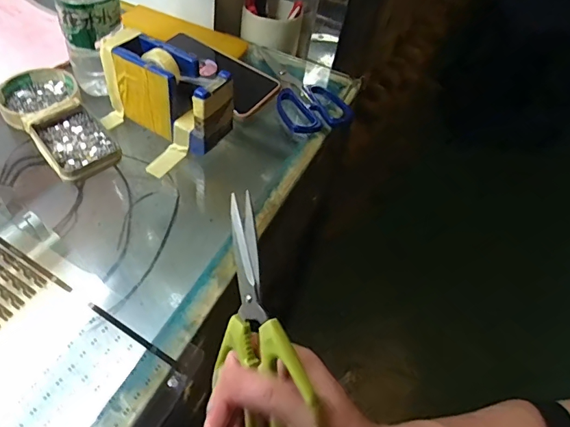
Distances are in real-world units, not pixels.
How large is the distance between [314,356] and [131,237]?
0.343 m

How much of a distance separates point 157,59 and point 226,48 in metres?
0.193

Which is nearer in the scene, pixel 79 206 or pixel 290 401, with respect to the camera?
pixel 290 401

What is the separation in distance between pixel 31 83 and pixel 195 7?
9.24 inches

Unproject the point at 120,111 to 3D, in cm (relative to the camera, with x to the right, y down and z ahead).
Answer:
(-17.7, -10.9, 43.9)

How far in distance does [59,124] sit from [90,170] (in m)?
0.081

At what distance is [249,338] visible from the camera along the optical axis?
0.290 m

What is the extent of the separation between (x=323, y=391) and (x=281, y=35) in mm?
444

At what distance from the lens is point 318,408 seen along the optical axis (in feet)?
0.843

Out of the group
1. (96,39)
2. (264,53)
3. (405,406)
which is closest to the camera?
(96,39)

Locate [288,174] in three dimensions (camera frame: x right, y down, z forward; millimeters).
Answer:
(2, -40, 430)

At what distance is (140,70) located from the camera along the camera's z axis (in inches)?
14.90

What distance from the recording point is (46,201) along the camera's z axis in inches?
22.02

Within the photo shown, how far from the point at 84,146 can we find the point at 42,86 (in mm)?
120

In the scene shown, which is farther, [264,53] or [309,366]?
[264,53]

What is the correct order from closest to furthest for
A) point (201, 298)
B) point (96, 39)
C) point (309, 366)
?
1. point (309, 366)
2. point (201, 298)
3. point (96, 39)

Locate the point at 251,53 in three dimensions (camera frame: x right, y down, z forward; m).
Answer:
(-0.045, -0.215, 0.560)

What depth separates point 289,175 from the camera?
16.89 inches

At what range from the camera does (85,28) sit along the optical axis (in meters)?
0.389

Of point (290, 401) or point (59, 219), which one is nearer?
point (290, 401)

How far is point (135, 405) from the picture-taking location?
28.5 centimetres

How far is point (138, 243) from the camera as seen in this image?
552mm

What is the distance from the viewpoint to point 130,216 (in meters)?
0.567
